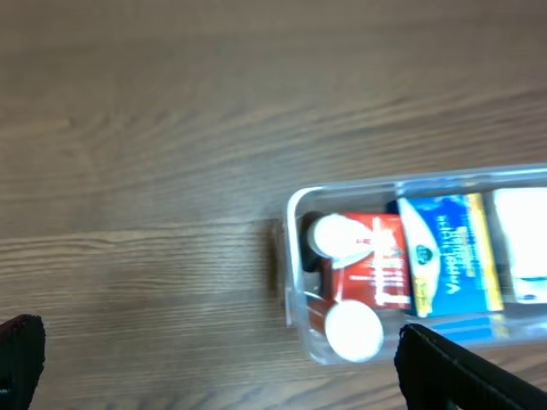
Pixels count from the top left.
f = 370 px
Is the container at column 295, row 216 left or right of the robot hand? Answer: Right
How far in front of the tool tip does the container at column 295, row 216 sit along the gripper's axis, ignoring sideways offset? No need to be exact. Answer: Around 18 cm
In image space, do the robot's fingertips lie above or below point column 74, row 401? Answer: Above
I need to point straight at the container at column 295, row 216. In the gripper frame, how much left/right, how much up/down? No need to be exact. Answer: Right 6 cm, down 6 cm
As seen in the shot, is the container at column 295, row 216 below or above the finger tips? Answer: Above
